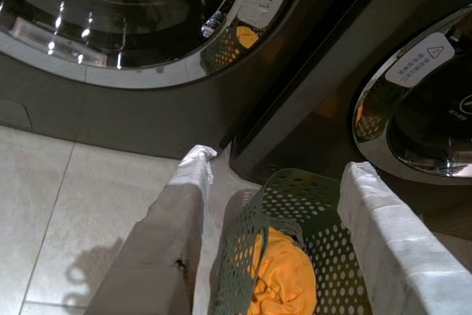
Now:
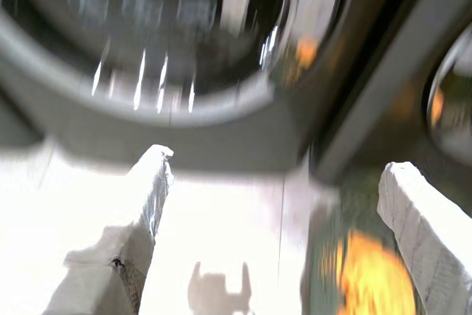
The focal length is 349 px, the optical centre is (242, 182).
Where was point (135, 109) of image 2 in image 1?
[40, 65]
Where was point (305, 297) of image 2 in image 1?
[214, 288]
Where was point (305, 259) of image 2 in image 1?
[217, 249]
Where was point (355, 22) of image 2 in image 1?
[300, 12]
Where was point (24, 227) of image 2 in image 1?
out of view
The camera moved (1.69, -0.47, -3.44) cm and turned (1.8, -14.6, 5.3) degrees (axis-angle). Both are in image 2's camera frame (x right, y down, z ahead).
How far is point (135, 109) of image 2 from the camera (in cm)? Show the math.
Same point in image 1: (40, 65)
Lens distortion: small
Without the rotation = (40, 65) rotated by (-1.8, 14.6, -5.3) degrees = (139, 102)
Shift in y = 102 - 109 = -7 px, too small to triangulate
Depth by eye ≈ 62.6 cm
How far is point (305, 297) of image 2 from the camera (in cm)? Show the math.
Same point in image 1: (214, 288)
Lens distortion: small
Without the rotation = (214, 288) rotated by (-1.8, 14.6, -5.3) degrees = (314, 300)
Shift in x = 314 - 305 = 9 px, too small to triangulate
Depth by eye ≈ 87.5 cm
